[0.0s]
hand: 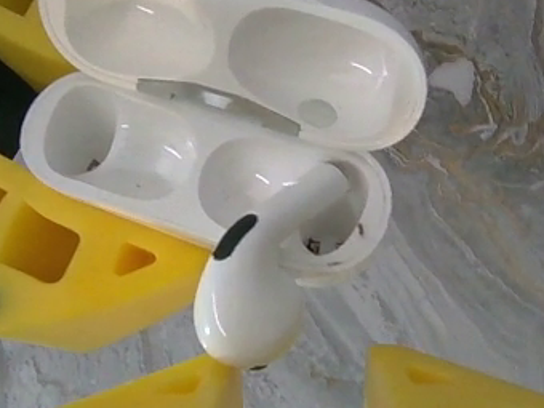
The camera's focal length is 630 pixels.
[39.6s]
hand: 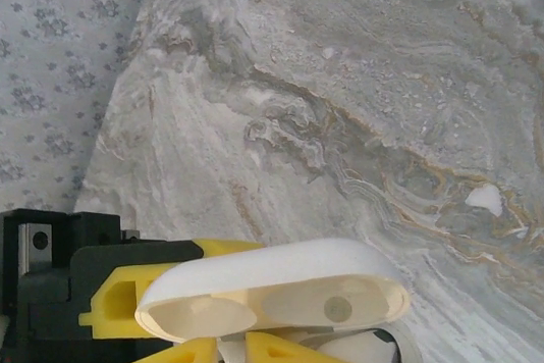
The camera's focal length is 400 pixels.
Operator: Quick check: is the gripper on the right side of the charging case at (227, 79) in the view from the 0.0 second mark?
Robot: yep
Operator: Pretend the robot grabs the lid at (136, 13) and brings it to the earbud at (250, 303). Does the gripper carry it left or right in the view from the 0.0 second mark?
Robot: right
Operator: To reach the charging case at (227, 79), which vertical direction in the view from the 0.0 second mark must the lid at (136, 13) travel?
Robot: down
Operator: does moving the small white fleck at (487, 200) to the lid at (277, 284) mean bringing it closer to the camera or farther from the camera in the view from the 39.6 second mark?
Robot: closer
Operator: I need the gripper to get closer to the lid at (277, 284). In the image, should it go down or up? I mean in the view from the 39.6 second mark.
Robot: up
